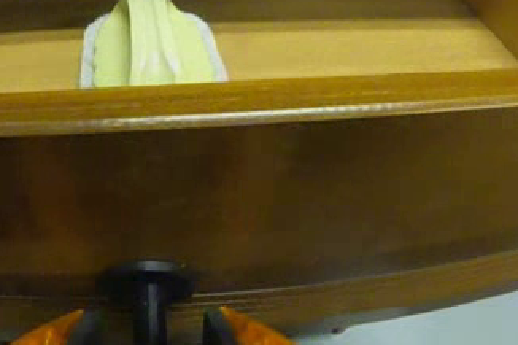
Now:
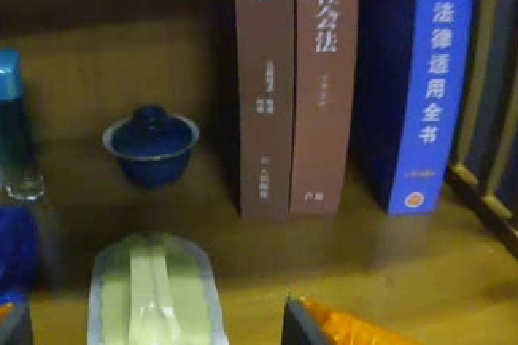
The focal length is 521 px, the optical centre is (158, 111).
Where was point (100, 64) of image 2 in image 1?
out of view
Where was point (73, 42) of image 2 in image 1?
out of view
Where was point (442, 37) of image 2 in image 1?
out of view
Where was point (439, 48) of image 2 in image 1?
out of view
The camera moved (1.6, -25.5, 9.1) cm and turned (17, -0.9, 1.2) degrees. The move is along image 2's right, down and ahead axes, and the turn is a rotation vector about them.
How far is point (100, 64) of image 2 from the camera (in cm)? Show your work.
Same point in image 1: out of view, so can't triangulate
Depth: about 51.0 cm
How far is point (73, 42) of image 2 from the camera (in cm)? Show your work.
Same point in image 1: out of view, so can't triangulate
Depth: about 50.1 cm
